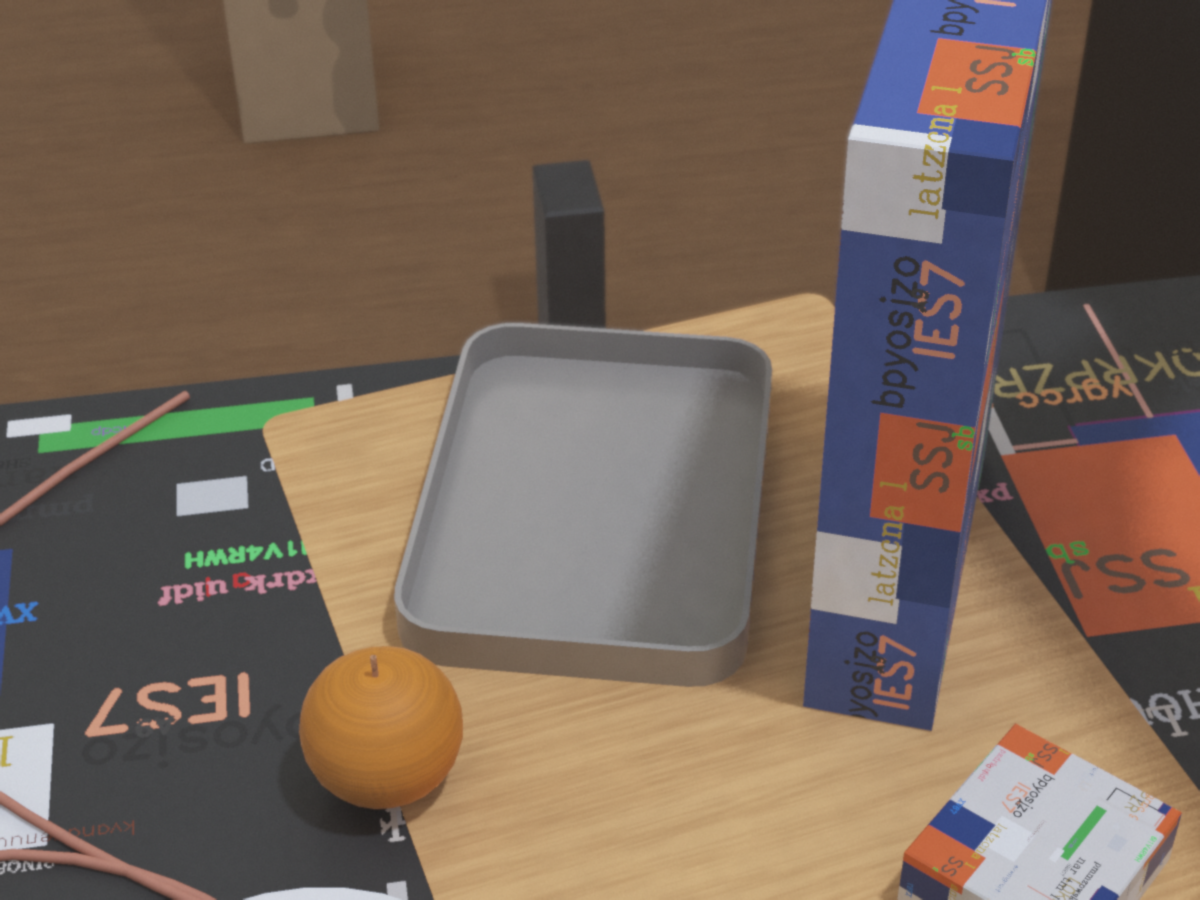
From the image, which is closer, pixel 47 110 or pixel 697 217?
pixel 697 217

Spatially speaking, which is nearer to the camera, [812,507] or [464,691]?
[464,691]

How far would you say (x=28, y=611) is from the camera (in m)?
0.90

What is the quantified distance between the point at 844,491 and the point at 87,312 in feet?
6.62

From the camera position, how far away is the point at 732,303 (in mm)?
2627

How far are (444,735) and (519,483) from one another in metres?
0.19

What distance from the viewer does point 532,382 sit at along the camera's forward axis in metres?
1.01

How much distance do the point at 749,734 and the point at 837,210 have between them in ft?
6.61

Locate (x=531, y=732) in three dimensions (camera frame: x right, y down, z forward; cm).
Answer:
(-2.8, 11.7, 84.1)

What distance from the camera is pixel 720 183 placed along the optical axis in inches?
111.76

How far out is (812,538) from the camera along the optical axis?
927 millimetres

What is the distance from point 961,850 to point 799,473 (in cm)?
25.1

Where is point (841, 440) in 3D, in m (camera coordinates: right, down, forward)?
(0.089, -0.004, 0.751)

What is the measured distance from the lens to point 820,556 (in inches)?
31.15

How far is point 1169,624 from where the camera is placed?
88.4 centimetres

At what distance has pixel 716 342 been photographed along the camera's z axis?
1.00 meters

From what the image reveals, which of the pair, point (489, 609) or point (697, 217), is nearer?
point (489, 609)
